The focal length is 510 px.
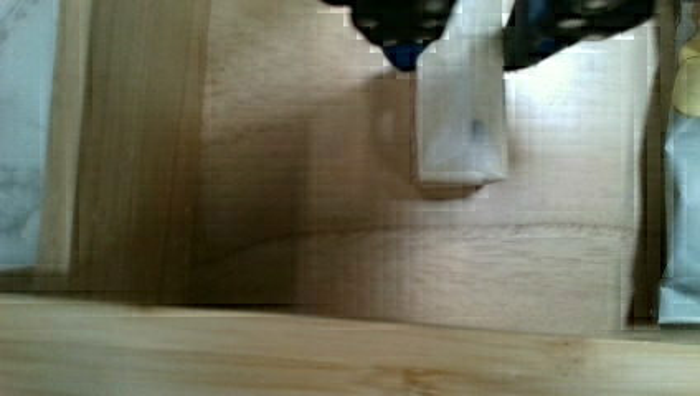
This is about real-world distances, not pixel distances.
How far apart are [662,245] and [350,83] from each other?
5.30 inches

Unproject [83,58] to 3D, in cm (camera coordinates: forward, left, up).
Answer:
(12.2, 6.6, 3.2)

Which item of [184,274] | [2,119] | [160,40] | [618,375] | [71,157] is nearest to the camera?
[618,375]

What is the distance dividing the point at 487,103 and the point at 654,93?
0.08m

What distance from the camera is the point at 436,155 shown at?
17.6cm

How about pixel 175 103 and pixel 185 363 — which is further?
pixel 175 103

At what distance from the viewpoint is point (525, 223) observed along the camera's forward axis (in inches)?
7.99

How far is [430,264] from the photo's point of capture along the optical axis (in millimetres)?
203

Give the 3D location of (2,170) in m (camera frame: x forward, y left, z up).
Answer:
(0.239, 0.167, 0.010)

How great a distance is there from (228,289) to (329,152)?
0.07 meters

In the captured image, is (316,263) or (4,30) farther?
(4,30)

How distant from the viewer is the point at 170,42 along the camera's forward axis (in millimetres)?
171

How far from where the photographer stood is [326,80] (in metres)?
0.21

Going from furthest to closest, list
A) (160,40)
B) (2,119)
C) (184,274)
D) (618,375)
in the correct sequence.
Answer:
1. (2,119)
2. (184,274)
3. (160,40)
4. (618,375)

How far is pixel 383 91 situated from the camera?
207mm

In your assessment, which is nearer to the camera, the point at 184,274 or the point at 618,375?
the point at 618,375

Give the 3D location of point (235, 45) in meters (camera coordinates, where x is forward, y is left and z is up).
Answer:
(0.209, 0.050, 0.060)

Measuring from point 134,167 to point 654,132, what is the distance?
18.9cm

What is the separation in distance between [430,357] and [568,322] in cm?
11.9

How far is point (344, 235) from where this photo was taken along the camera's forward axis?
0.671 feet

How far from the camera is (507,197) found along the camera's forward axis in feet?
0.67

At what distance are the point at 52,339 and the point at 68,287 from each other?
19mm

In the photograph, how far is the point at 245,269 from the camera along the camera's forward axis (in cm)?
20.4
